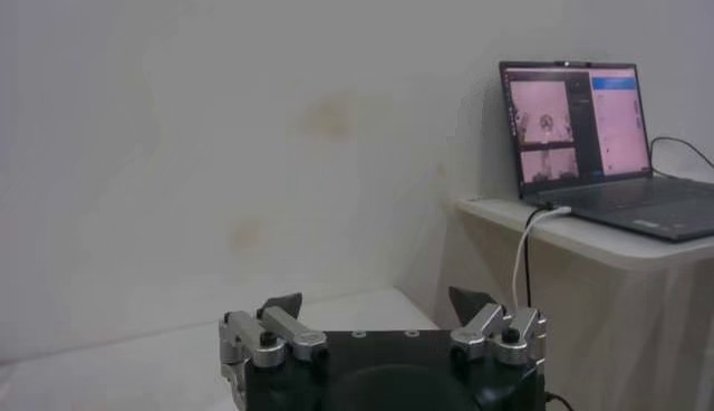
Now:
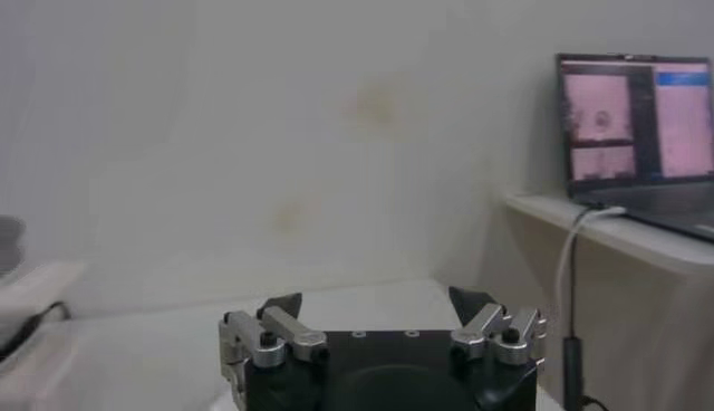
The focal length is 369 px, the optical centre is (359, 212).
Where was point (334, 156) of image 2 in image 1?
[285, 170]
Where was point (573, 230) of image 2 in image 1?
[525, 232]
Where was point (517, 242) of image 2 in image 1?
[474, 246]
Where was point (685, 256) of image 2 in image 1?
[626, 251]
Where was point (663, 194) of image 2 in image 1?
[604, 192]
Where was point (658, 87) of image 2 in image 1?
[594, 91]
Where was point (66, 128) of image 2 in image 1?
out of view
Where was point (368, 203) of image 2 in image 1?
[324, 216]
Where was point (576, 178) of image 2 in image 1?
[526, 180]
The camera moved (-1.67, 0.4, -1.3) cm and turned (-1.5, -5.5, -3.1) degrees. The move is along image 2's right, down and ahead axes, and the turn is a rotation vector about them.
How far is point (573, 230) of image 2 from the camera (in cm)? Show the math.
Match in image 1: (525, 232)
Lens distortion: small
Without the rotation = (525, 232) rotated by (1.5, 5.5, 3.1) degrees = (568, 233)
Parallax in x = 568 - 573 = -5 px, too small to triangulate
Depth ≈ 52.7 cm
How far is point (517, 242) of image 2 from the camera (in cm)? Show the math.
Match in image 1: (474, 246)
Lens distortion: small
Without the rotation = (474, 246) rotated by (1.5, 5.5, 3.1) degrees = (512, 245)
Parallax in x = 512 - 517 = -5 px, too small to triangulate
Depth ≈ 78.5 cm
